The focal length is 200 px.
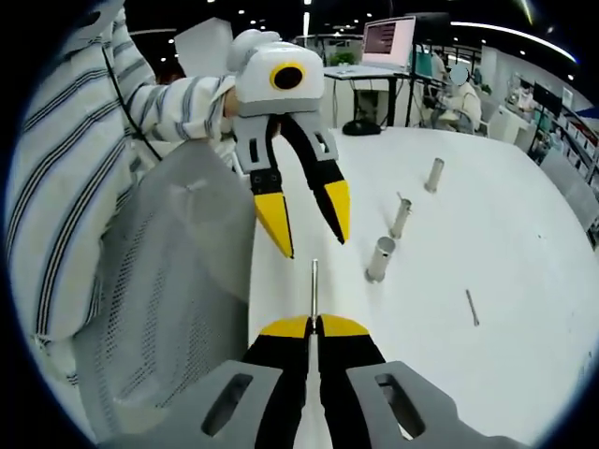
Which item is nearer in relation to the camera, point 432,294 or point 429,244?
point 432,294

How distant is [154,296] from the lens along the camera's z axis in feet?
0.508

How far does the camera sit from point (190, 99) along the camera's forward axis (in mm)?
198

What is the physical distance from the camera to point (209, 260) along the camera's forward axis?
0.234 metres

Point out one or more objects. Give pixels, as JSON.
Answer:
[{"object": "thin silver held cotter pin", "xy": [314, 281]}]

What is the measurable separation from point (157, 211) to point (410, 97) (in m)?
2.030

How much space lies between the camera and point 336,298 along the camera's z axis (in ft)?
0.709

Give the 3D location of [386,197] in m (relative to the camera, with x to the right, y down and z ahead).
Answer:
(0.129, -0.052, 0.316)

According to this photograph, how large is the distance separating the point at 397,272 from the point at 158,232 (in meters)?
0.289

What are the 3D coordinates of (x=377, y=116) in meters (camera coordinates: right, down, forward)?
(0.809, -1.330, 1.992)

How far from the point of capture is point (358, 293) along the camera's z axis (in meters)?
0.217

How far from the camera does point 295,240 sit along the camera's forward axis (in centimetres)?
27.7

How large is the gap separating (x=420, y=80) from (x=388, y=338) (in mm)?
2259

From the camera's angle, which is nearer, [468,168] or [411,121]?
[468,168]

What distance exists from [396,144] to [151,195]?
1.703ft

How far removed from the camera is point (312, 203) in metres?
0.323

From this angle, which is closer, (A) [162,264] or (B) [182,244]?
(A) [162,264]

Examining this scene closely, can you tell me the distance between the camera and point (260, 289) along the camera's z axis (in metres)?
0.233
